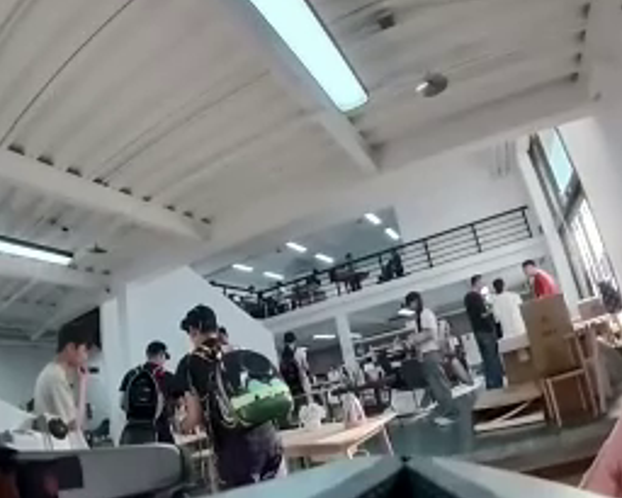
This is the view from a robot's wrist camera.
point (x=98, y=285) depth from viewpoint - 4322 mm
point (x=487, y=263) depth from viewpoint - 3953 mm
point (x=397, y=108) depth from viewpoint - 2568 mm
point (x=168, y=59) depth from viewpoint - 1928 mm
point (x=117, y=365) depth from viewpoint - 4187 mm
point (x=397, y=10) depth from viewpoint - 1778 mm
